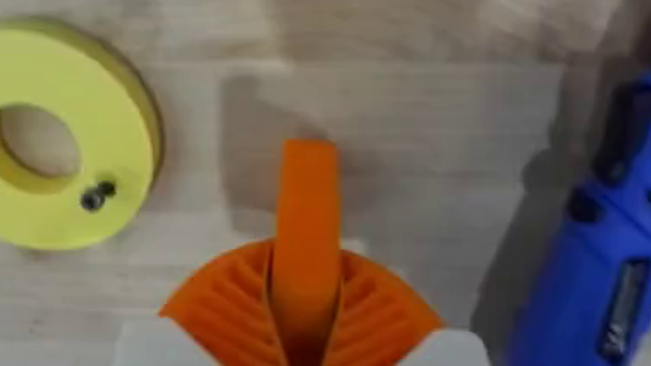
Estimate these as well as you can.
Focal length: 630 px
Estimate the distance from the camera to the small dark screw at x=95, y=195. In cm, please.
21.9 cm
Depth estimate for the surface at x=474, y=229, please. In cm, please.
26.3 cm
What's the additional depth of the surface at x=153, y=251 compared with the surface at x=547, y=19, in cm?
4.1 cm
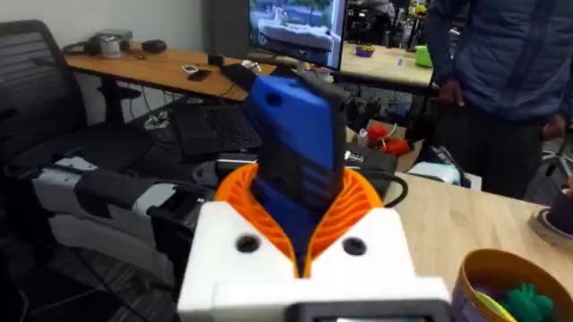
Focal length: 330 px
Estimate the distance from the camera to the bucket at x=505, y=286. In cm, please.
52.4 cm
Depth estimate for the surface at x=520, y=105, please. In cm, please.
119.5 cm
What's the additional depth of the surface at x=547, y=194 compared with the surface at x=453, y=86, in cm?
125.2 cm
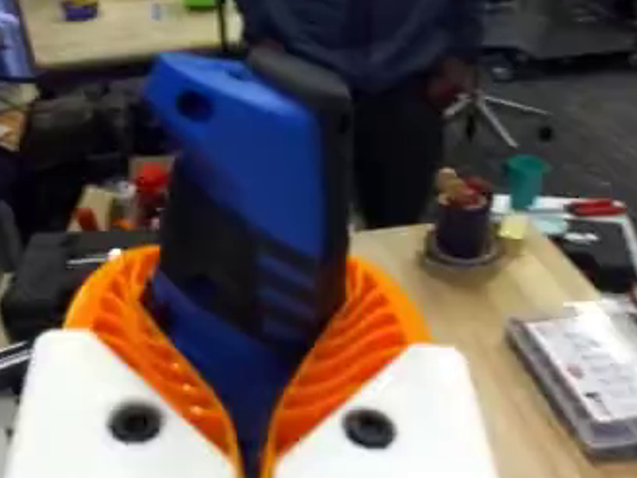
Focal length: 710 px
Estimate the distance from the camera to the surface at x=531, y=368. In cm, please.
82.9 cm
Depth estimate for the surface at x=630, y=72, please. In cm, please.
420.7 cm
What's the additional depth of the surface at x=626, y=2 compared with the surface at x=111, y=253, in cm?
360.1 cm
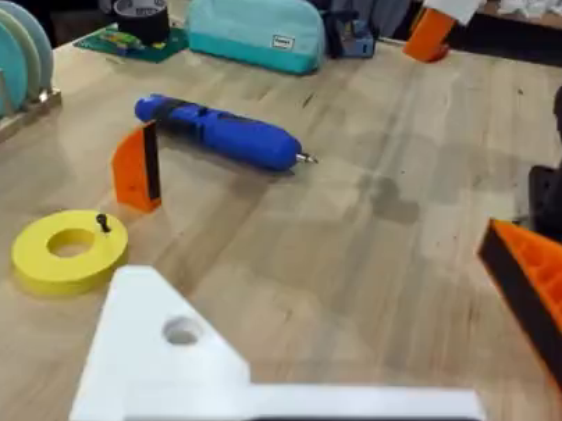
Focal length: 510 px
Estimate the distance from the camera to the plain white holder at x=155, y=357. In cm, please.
11.8 cm
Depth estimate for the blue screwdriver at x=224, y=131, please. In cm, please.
52.6 cm
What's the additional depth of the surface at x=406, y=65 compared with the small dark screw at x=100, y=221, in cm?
42.6 cm
